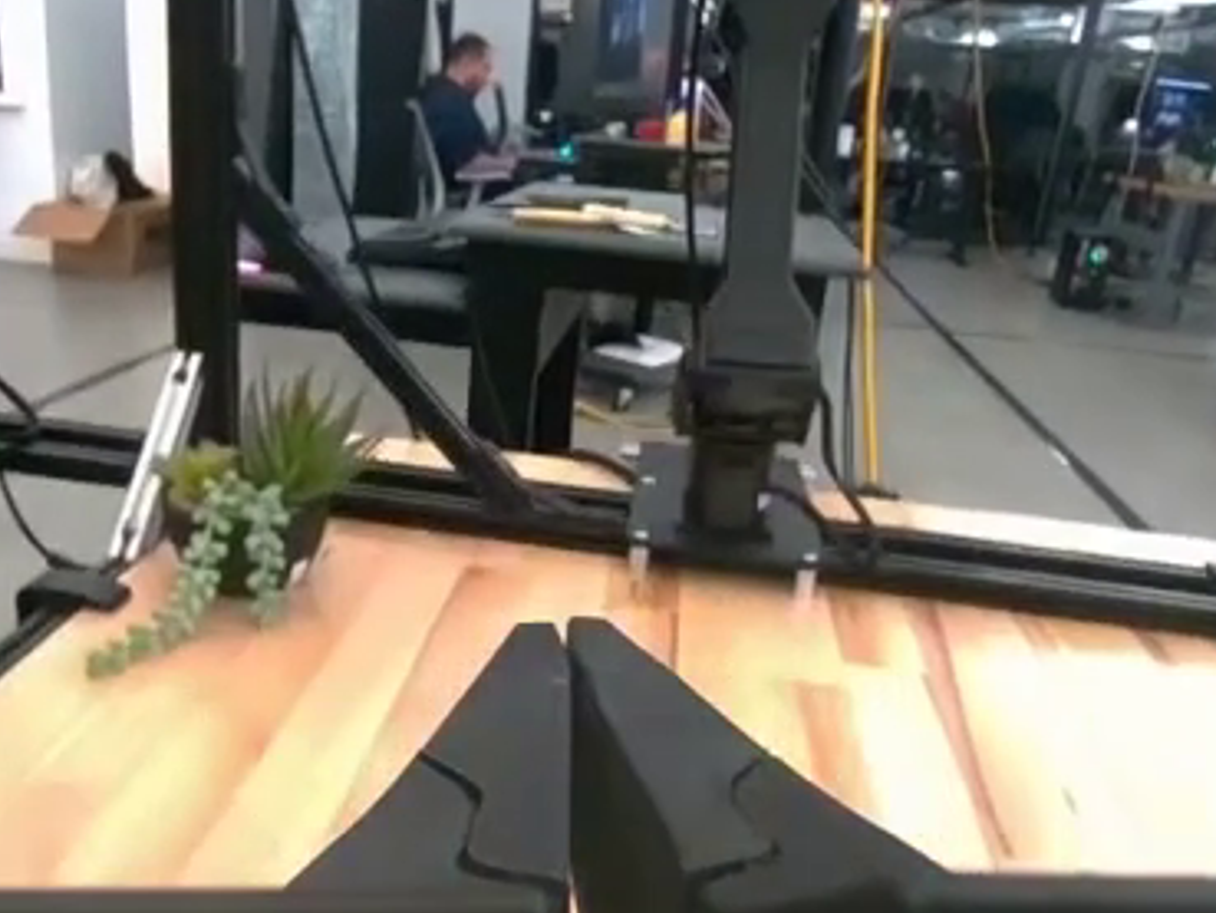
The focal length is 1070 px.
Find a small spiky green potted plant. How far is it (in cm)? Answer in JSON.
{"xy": [252, 492], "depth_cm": 59.6}
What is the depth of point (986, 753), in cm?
52.3
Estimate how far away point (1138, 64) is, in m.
5.132
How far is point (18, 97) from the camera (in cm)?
560.4
